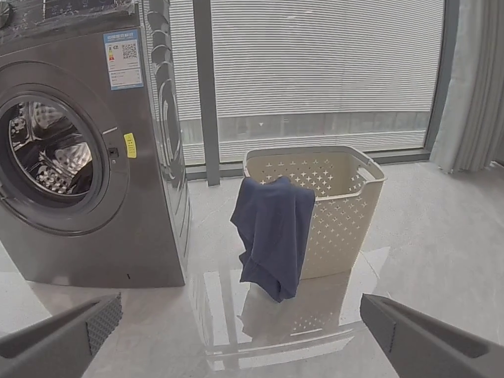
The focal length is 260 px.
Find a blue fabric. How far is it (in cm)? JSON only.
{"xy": [271, 217], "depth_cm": 57.4}
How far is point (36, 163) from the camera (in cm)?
76.7
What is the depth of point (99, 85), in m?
0.457
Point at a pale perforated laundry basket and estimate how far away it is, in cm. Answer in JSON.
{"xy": [344, 177], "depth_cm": 84.0}
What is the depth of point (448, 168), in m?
1.279
